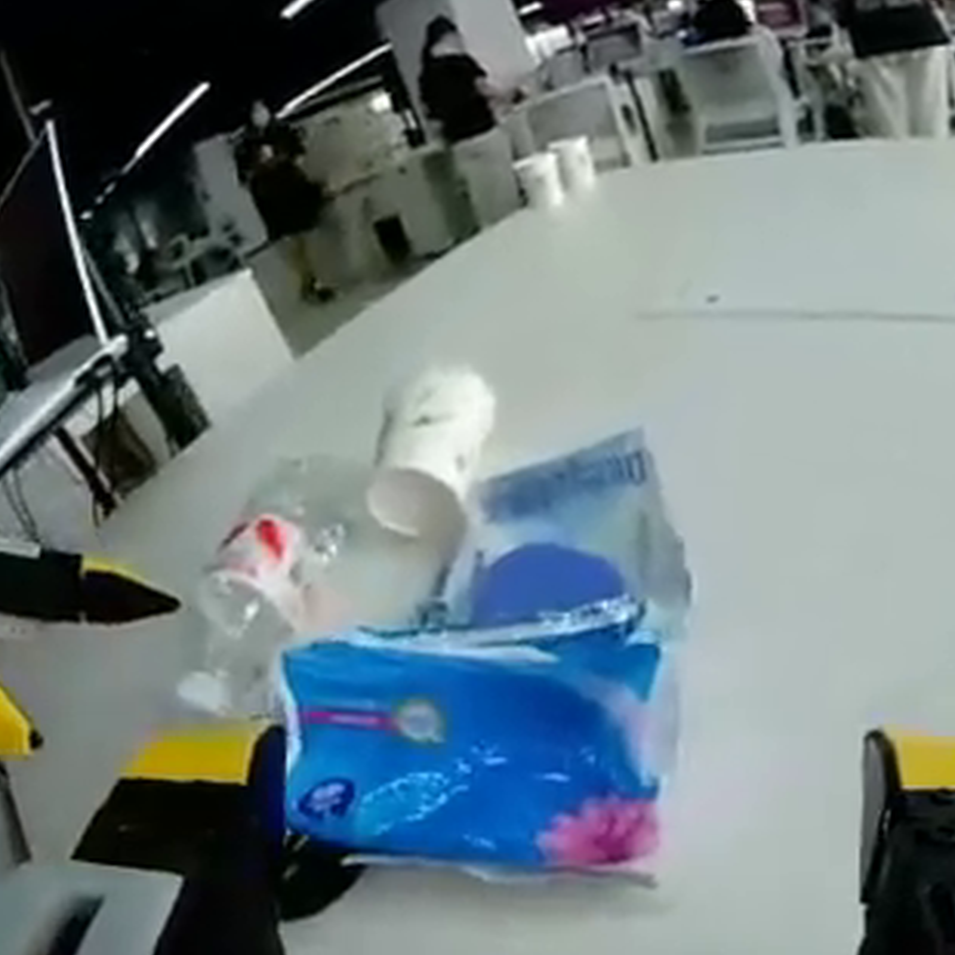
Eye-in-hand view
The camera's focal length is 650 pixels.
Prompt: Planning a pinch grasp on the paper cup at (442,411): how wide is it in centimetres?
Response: 5.4

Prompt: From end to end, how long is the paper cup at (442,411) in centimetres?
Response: 9.8

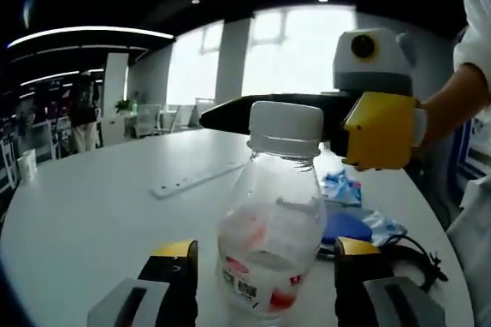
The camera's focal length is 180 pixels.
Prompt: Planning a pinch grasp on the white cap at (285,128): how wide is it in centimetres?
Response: 2.0

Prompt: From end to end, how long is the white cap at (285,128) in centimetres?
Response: 3.1

